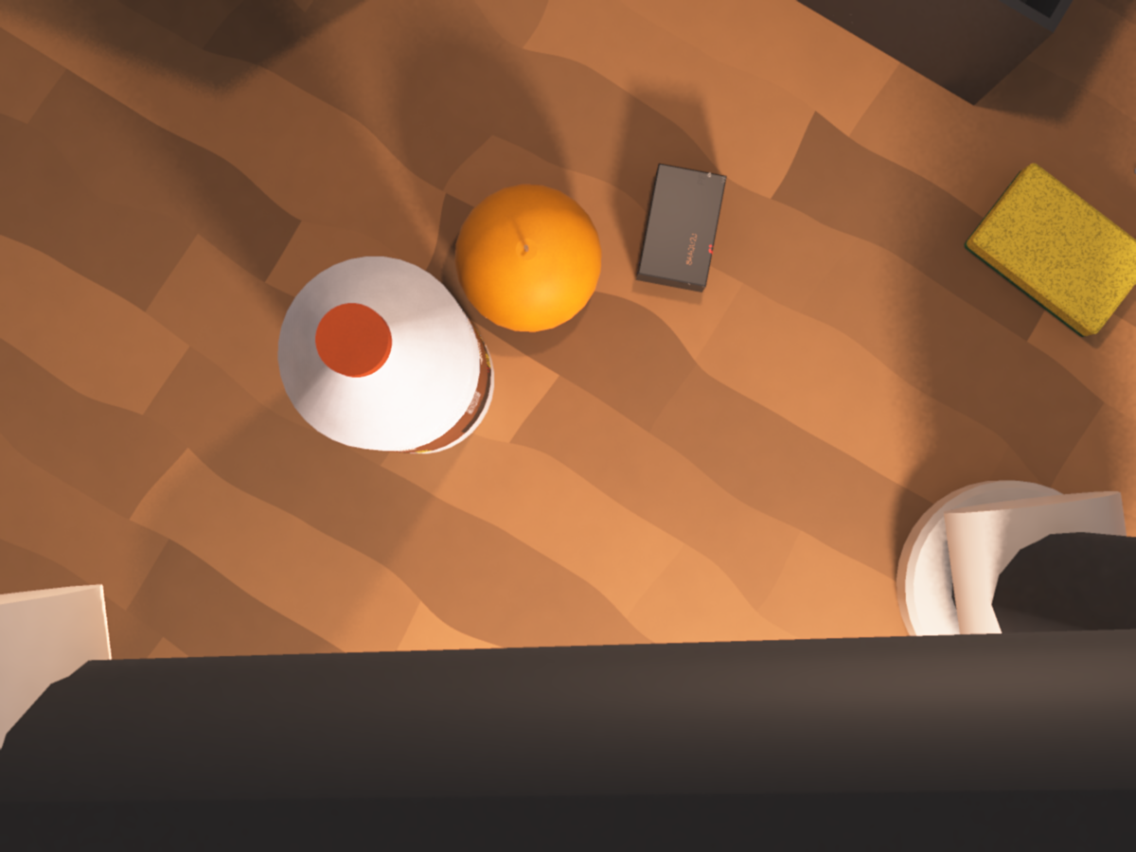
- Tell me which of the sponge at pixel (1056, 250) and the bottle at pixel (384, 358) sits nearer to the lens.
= bottle
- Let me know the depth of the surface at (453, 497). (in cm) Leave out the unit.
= 101.4
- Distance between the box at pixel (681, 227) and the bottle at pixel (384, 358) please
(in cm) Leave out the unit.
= 32.0
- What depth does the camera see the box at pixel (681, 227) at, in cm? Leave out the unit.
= 98.5
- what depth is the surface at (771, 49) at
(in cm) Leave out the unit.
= 102.0
